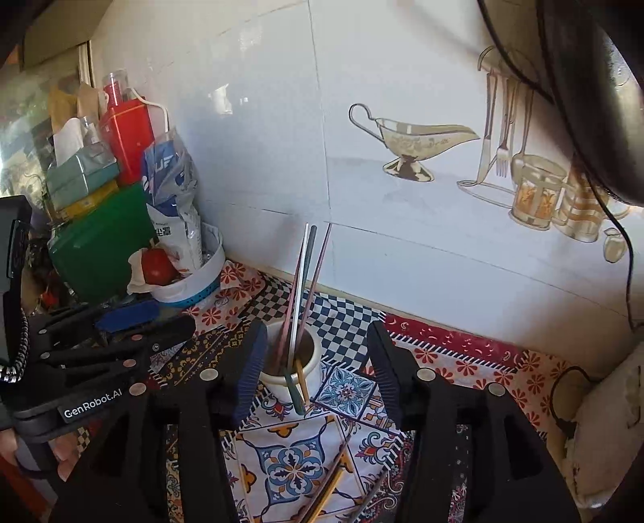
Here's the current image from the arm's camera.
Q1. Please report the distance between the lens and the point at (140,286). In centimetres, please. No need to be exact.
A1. 37cm.

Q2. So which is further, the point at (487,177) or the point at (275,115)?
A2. The point at (275,115).

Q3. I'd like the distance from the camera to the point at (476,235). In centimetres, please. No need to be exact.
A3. 23cm.

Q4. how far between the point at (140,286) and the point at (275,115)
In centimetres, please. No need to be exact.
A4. 36cm.

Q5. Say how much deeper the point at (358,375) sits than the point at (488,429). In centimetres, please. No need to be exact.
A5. 29cm.

